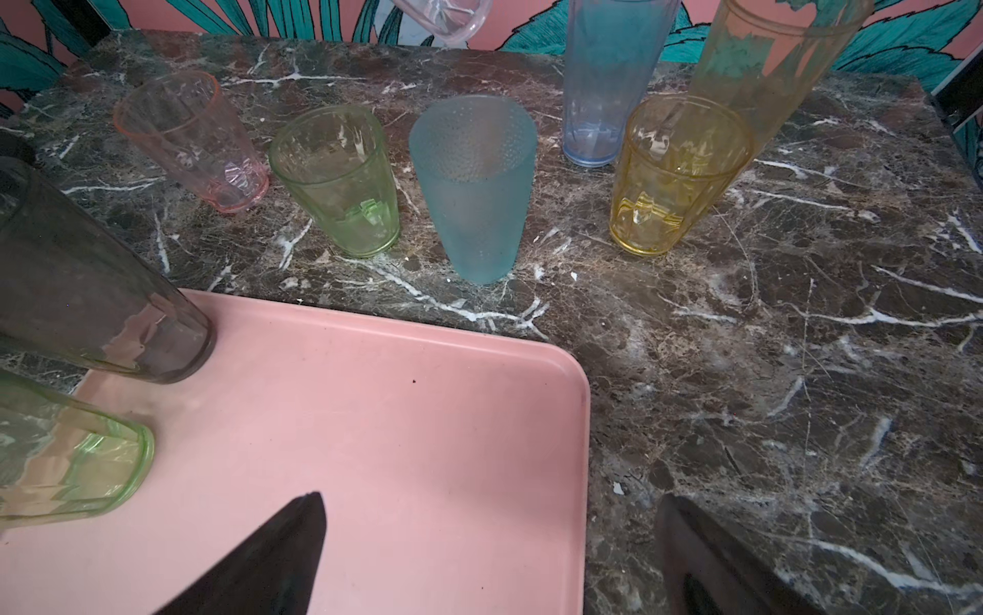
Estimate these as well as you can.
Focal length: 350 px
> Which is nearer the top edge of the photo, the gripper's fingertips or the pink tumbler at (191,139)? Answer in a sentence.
The pink tumbler at (191,139) is closer to the top edge than the gripper's fingertips.
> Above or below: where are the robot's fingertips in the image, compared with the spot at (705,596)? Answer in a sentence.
The robot's fingertips appear above the spot at (705,596) in the image.
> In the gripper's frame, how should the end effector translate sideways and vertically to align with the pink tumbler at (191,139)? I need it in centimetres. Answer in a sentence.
In gripper coordinates, pointing the fingers straight at the pink tumbler at (191,139) calls for a shift of 24.3 cm to the left and 8.3 cm up.
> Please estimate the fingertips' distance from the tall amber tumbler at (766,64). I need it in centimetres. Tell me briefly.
30.1 cm.
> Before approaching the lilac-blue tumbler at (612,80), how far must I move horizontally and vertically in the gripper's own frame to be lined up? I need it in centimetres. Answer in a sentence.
Move the gripper 10.8 cm to the right and 12.4 cm up.
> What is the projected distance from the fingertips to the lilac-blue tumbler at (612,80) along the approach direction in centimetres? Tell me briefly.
Roughly 27.4 cm.
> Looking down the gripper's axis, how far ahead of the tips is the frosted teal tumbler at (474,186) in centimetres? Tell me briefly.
15.1 cm along the approach axis.
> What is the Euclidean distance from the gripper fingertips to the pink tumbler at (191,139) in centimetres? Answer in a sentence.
It measures 36.6 cm.
